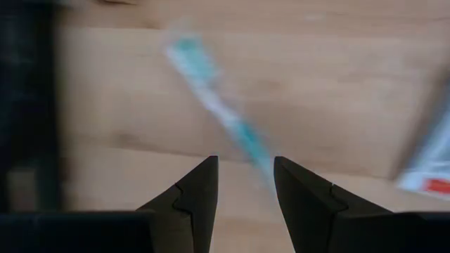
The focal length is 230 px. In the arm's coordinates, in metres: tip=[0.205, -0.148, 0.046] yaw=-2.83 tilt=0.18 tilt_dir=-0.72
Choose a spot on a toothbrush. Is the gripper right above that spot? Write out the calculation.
Toothbrush: pixel (221, 115)
Going straight down, the gripper lands at: (248, 138)
Gap right in the picture ≈ -0.019 m
Gap up in the picture ≈ 0.018 m
Picture right, in the arm's axes = (cos(yaw), sin(yaw)) = (cos(-2.83), sin(-2.83)) = (-0.952, -0.307)
Picture up, in the arm's axes = (-sin(yaw), cos(yaw)) = (0.307, -0.952)
Move = gap right × picture right + gap up × picture up = -0.019 × (-0.952, -0.307) + 0.018 × (0.307, -0.952) = (0.024, -0.011) m
Goal = tip + move = (0.205, -0.148) + (0.024, -0.011) = (0.229, -0.159) m
Distance to move = √(0.024² + (-0.011)²) = 0.026 m
Lined up (within 0.02 m)? 0.026 ≥ 0.02, so no
